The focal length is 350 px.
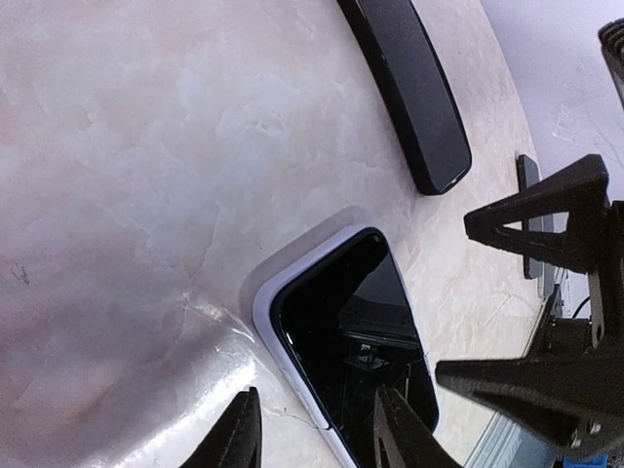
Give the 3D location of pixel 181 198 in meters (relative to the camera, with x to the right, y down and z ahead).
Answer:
(-0.047, -0.013, 0.116)

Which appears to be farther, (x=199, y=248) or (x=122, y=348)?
(x=199, y=248)

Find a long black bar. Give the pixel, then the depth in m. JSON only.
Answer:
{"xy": [409, 88], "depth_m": 0.194}

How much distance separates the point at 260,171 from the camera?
0.451 ft

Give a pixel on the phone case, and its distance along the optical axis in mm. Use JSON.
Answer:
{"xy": [265, 297], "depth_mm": 132}

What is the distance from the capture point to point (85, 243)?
94 mm

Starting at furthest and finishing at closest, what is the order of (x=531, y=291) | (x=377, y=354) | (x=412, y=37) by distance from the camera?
(x=531, y=291) → (x=412, y=37) → (x=377, y=354)

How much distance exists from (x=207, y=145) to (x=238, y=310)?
0.208 ft

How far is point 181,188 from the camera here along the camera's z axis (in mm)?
116

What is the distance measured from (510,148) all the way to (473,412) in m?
0.284

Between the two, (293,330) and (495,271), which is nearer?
(293,330)

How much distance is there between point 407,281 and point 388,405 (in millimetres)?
117

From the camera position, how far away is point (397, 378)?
16.4 cm

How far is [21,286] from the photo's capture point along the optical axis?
0.079 m

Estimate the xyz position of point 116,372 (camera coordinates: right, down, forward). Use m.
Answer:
(-0.065, 0.046, 0.096)

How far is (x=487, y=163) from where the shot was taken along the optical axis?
287 millimetres

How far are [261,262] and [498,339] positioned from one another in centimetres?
26.1

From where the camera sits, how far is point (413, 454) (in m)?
0.061

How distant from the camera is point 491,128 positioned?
30.9 centimetres
